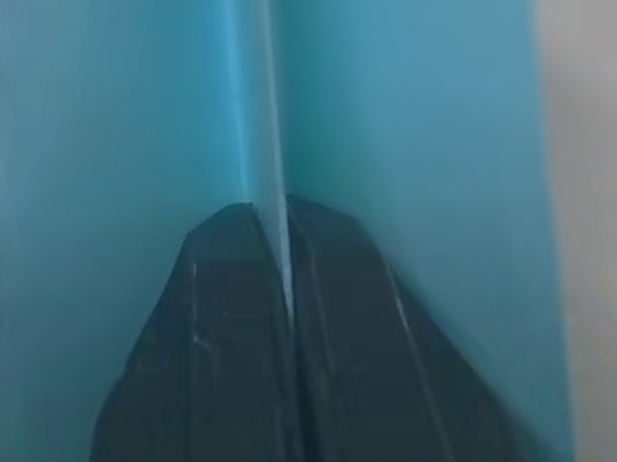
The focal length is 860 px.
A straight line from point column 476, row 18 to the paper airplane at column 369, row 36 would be 0.02m long.
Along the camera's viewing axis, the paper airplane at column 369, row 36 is 0.11m out.
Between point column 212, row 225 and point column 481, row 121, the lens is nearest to point column 212, row 225.
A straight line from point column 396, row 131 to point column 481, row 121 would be 0.02m long.
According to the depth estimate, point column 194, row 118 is 0.10m from the camera.
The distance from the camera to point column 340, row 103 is 0.10m.
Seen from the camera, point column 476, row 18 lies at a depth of 0.12m.
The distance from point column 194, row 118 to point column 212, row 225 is 0.02m.
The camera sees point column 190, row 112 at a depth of 0.10m.
